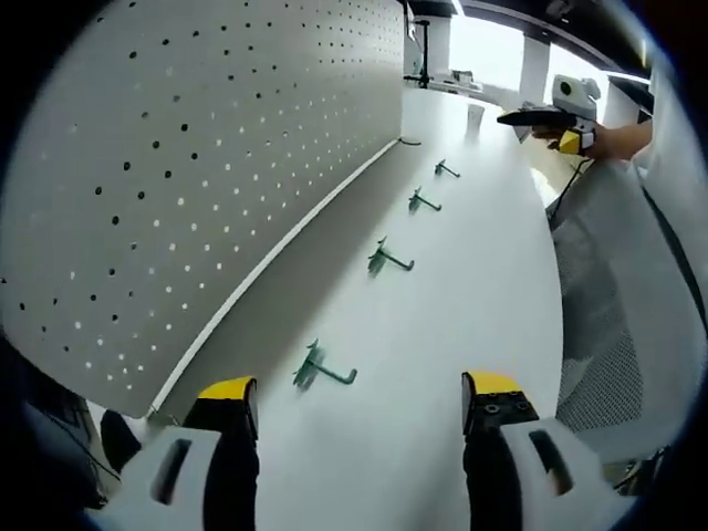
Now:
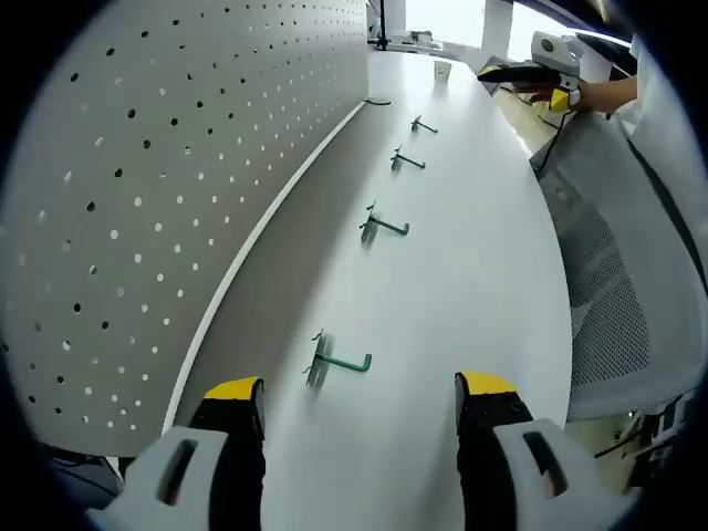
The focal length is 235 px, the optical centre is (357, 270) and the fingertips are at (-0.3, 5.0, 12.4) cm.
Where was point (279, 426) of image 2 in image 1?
[269, 422]
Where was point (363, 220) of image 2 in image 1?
[372, 252]
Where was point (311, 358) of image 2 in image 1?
[303, 361]
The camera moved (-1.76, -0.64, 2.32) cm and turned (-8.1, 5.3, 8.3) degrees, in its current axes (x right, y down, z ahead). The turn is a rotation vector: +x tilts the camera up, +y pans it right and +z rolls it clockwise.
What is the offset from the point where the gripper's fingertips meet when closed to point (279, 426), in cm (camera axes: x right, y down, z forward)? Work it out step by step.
Same point in image 1: (269, 422)
Lens distortion: too large to triangulate
Estimated depth ≈ 14.3 cm
Right of the camera ≈ -6.0 cm
Down from the camera ≈ 12.0 cm
Offset = (right, down, depth) − fingertips = (-6.0, 12.0, 14.3) − (-0.3, 5.0, 12.4) = (-5.7, 7.0, 1.9) cm
If I closed now, would that point be between the fingertips? no
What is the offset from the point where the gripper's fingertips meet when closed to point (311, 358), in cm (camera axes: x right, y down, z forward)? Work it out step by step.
Same point in image 1: (303, 361)
Lens distortion: too large to triangulate
Estimated depth ≈ 17.1 cm
Right of the camera ≈ -3.6 cm
Down from the camera ≈ 6.8 cm
Offset = (right, down, depth) − fingertips = (-3.6, 6.8, 17.1) − (-0.3, 5.0, 12.4) = (-3.3, 1.8, 4.7) cm
If I closed now, would that point be between the fingertips? no
